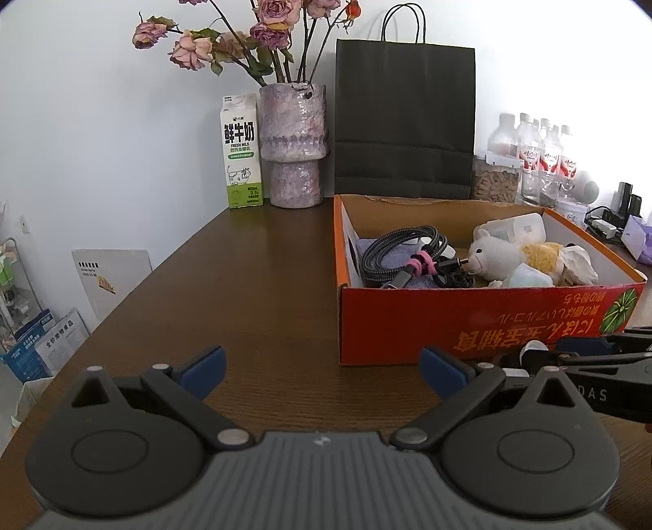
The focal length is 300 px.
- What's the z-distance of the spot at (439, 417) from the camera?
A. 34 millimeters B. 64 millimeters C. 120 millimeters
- B.
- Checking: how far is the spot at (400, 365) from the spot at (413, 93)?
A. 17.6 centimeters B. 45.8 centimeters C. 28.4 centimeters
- B.
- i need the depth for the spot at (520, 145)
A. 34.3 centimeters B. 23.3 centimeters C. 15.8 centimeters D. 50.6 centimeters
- D.
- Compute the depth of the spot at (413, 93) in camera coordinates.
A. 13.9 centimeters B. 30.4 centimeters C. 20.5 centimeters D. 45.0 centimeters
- D.
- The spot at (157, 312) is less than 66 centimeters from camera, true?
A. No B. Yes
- B.
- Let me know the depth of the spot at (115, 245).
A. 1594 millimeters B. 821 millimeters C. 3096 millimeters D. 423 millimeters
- B.
